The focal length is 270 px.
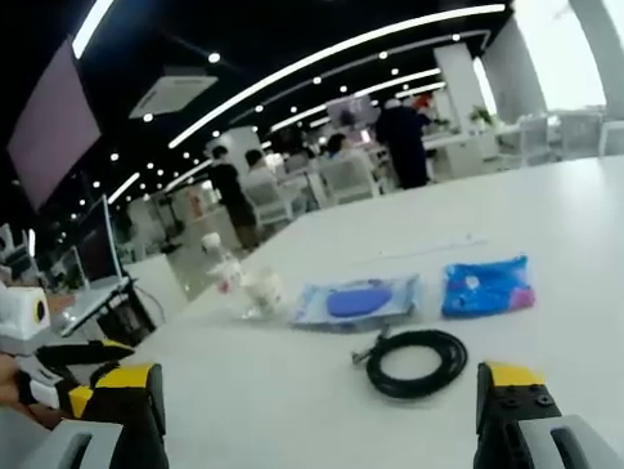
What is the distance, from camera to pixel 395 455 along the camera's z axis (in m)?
0.17

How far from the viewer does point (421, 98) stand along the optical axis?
4.94 m

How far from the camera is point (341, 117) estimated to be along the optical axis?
10.560 ft

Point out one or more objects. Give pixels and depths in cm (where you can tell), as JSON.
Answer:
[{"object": "blue pouch", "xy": [486, 286], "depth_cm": 30.4}, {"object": "cable", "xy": [417, 362]}, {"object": "table", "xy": [620, 241]}]

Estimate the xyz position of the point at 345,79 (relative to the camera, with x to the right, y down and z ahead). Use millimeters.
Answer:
(693, -3327, 5141)

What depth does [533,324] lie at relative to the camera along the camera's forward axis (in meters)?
0.23

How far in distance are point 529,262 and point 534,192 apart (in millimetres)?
392

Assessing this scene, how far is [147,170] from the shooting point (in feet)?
15.55

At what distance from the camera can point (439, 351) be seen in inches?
10.39

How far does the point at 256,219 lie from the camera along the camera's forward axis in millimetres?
3178

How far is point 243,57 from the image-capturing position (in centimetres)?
319.6

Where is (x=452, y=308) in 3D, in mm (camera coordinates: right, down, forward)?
(179, 93, 306)

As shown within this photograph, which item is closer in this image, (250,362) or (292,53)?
(250,362)

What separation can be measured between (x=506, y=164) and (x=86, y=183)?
6523 mm

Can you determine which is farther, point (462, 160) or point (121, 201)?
point (121, 201)

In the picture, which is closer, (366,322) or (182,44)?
(366,322)

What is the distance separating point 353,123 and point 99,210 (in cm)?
317.5

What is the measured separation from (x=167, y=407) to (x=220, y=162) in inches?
144.33
